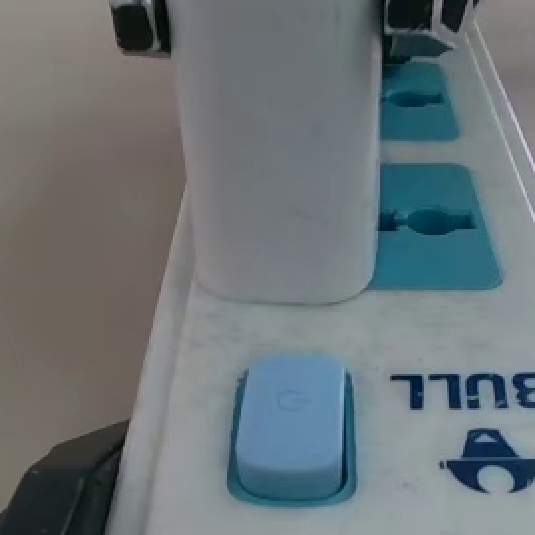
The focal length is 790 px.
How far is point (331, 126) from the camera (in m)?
0.087
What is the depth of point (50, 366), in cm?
13.0
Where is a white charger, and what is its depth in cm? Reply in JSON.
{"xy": [267, 104], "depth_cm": 8.4}
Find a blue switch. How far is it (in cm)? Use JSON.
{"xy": [291, 432], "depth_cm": 8.0}
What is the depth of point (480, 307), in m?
0.100
